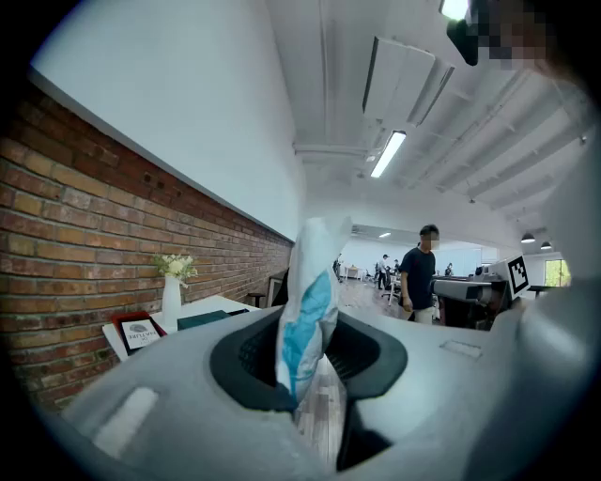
**Of the point at (x=242, y=193) and the point at (x=377, y=224), which sits deeper in the scene? Use a full sentence.**
For the point at (x=242, y=193) versus the point at (x=377, y=224), the deeper object is the point at (x=377, y=224).

**What's the z-distance of the point at (x=325, y=144) from the camera? Use a full sentence.**
From the viewpoint of this photo, the point at (x=325, y=144) is 1.84 m away.

**How far does the point at (x=216, y=218) lie from the point of view of this shot? Use a full sentence.**
Relative to the camera, the point at (x=216, y=218) sits at a depth of 0.92 m.

**Of the two, the point at (x=285, y=118) and the point at (x=280, y=251), which one is farther back? Use a full sentence.**
Between the point at (x=280, y=251) and the point at (x=285, y=118), the one that lies farther from the camera is the point at (x=280, y=251).

**I want to know how far the point at (x=229, y=312) is from the camera. Use a full sentence.**
The scene depth at the point at (x=229, y=312) is 0.71 m.

**Calculate the distance from the point at (x=216, y=218) to the point at (x=280, y=251). Use a full sentence.**
Taking depth into account, the point at (x=216, y=218) and the point at (x=280, y=251) are 1.73 m apart.

